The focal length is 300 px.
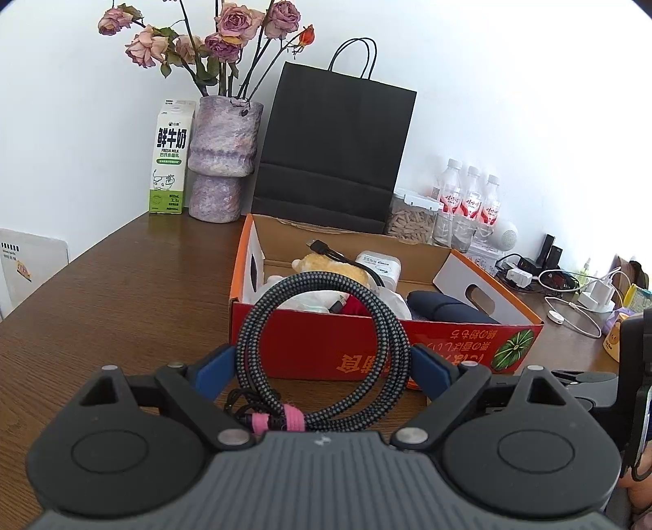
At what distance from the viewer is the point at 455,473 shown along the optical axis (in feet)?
0.15

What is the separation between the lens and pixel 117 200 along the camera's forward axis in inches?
24.43

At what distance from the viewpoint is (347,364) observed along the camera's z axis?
24.0 cm

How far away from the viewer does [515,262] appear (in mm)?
751

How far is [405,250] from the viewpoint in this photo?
1.505 feet

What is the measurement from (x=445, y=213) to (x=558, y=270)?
0.48 meters

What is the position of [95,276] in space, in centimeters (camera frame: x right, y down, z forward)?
(-28.3, 0.4, 29.9)

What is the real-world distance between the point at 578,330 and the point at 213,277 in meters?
0.69

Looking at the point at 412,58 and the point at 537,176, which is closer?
the point at 412,58

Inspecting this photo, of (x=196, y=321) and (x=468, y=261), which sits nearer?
(x=196, y=321)

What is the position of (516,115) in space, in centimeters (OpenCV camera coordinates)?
(50.0, -40.7, 59.5)

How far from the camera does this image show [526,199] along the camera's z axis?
27.25 inches

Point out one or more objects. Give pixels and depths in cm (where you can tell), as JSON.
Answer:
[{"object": "coiled black-and-grey braided cable", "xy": [261, 326]}, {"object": "red cardboard box", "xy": [448, 347], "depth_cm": 25.1}, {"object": "milk carton", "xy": [171, 157], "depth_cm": 51.0}, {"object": "black paper bag", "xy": [334, 155], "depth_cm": 52.5}]

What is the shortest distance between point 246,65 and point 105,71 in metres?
0.38

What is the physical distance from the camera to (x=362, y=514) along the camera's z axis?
0.123 feet

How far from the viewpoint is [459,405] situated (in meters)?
0.07

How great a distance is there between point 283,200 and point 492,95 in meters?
0.58

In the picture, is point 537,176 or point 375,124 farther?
point 537,176
